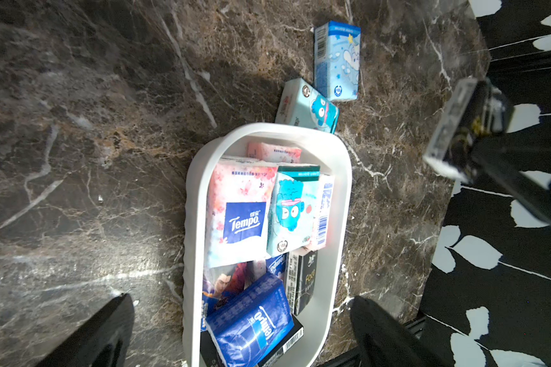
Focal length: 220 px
Relative to the gripper, the teal cartoon pack at <307, 106> is on the right.
In image terms, the vertical direction the light-blue cartoon pack at <338, 59> must move to reach the white-pink Tempo pack at <241, 215> is down.
In image coordinates, the light-blue cartoon pack at <338, 59> lies on the following side of the gripper: right.
The way the blue Tempo pack at <251, 324> must go, vertically in the frame, to land at the light-blue cartoon pack at <338, 59> is up.
For the white-pink Tempo pack at <241, 215> versus the teal cartoon pack at <307, 106> in the camera frame, the vertical direction is down.
the depth move for the white-pink Tempo pack at <241, 215> to reach the light-blue cartoon pack at <338, 59>, relative to the camera, is farther
